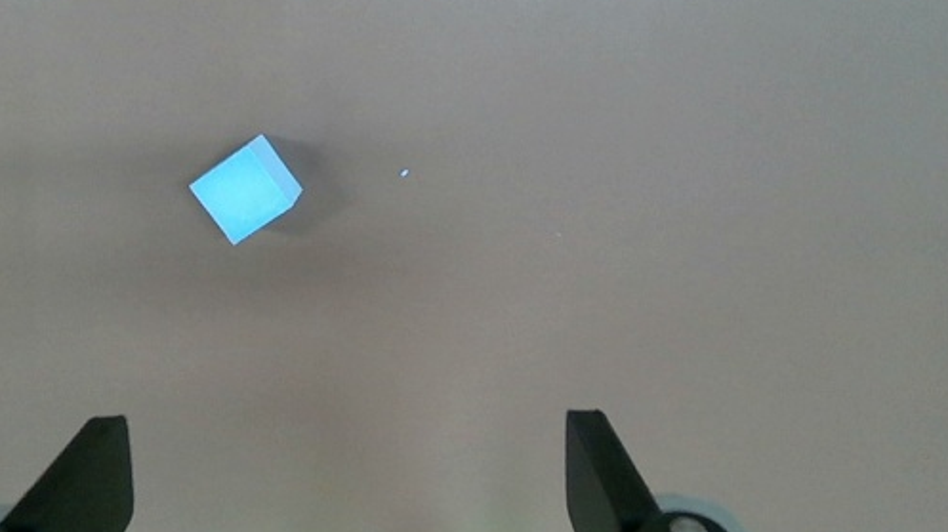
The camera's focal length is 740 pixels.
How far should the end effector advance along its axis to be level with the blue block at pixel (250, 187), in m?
0.424
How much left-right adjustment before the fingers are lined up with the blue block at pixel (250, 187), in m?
0.101 to the left
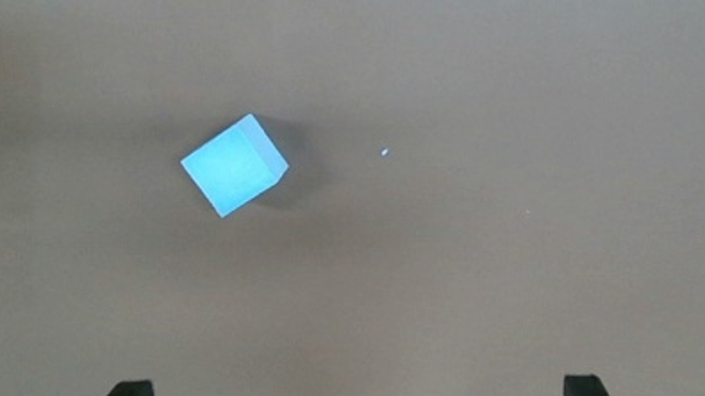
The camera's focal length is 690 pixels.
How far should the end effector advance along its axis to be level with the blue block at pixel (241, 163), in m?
0.420
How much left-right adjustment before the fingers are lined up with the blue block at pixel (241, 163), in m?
0.123 to the left
